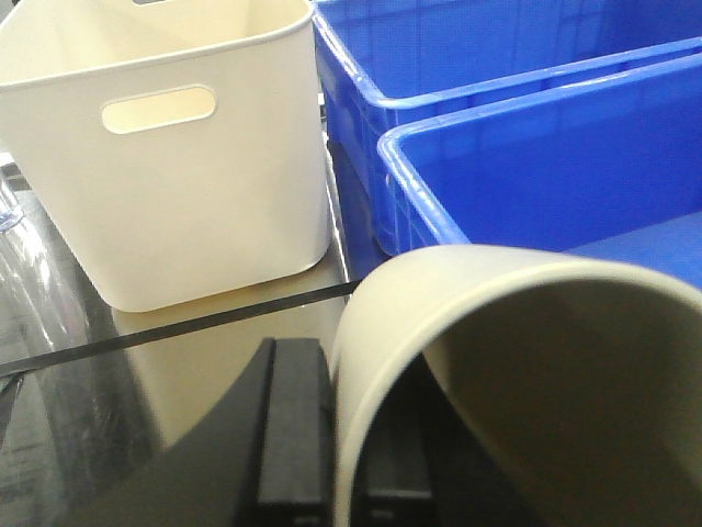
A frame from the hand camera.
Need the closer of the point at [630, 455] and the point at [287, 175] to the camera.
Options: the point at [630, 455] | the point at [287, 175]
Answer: the point at [630, 455]
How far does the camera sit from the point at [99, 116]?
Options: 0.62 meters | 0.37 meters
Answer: 0.37 meters
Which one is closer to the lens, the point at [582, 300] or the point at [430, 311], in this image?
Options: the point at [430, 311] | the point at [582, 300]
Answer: the point at [430, 311]
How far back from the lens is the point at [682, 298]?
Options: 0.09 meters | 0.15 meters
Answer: 0.09 meters
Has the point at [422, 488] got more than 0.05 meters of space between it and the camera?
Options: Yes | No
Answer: Yes
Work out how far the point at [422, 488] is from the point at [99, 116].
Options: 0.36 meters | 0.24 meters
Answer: 0.36 meters
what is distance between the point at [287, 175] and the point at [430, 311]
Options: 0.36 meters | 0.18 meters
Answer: 0.36 meters
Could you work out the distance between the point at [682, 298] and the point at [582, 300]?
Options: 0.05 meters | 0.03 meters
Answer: 0.03 meters
